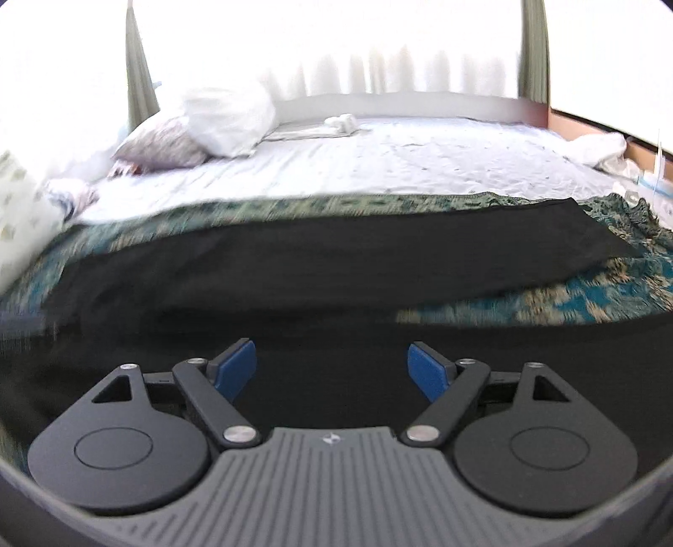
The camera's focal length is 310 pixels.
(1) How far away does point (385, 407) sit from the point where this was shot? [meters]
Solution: From the lens, point (385, 407) is about 0.216 meters away.
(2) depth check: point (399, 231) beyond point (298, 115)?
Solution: nope
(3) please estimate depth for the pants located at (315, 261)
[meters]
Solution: The pants located at (315, 261) have a depth from the camera of 0.392 meters.
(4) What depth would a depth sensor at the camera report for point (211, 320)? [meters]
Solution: The scene depth at point (211, 320) is 0.290 meters.
